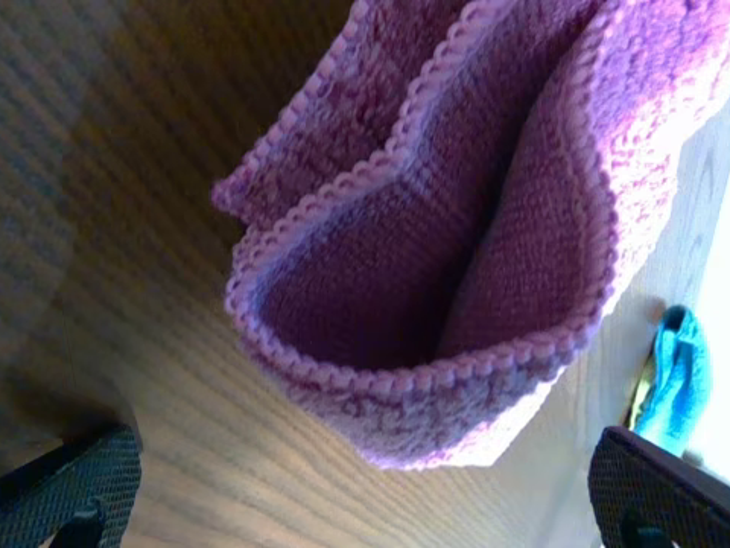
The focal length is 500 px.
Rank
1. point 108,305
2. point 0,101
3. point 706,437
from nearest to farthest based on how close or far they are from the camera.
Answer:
point 0,101 < point 108,305 < point 706,437

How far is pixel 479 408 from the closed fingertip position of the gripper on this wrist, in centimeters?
3.4

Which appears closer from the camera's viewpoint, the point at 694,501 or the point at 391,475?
the point at 694,501

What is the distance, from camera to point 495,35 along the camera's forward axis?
7.4cm

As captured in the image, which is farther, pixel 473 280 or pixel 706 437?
pixel 706 437

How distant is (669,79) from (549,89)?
24 millimetres

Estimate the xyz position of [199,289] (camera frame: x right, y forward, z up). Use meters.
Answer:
(-0.034, 0.101, -0.003)

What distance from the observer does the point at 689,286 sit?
2.005 feet

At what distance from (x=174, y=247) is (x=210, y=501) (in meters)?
0.071

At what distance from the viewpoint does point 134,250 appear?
0.088 meters

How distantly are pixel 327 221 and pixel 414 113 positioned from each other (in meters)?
0.021

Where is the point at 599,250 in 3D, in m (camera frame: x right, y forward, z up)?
(0.033, 0.070, 0.003)

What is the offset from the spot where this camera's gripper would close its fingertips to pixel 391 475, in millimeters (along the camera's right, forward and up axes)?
(13, 98, -45)

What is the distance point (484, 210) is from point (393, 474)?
139 millimetres

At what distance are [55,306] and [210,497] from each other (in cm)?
6.8

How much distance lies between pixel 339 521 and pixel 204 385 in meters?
0.097

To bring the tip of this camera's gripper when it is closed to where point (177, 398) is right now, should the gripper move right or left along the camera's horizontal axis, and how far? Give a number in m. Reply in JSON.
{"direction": "left", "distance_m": 0.038}

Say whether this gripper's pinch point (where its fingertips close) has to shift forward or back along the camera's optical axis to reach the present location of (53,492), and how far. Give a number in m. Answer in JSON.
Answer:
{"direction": "back", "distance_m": 0.024}

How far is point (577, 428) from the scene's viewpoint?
0.416 m

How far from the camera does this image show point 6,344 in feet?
0.255

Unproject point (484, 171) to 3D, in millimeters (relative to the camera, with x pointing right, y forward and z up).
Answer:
(21, 86, 18)

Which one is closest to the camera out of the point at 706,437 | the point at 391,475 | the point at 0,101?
the point at 0,101

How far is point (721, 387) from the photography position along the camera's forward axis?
0.924 meters

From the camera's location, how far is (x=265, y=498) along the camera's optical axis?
142mm

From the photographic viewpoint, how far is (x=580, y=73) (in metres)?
0.074

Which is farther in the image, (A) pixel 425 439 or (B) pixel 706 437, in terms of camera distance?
(B) pixel 706 437

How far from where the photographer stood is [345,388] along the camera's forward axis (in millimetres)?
66
